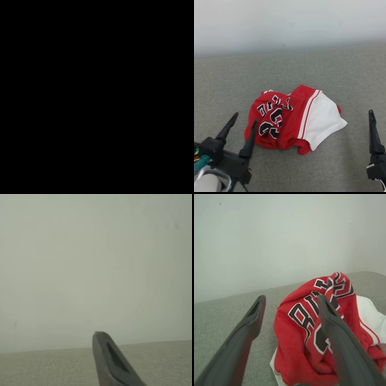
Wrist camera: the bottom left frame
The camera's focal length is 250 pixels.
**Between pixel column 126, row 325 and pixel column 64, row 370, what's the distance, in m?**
About 0.26 m.

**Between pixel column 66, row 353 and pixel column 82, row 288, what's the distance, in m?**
About 0.17 m.

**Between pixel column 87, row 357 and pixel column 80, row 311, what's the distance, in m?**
About 0.17 m.

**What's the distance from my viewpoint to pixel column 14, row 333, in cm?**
About 56 cm.

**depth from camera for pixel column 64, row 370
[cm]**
About 36 cm.

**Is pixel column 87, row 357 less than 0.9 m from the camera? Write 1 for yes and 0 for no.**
1

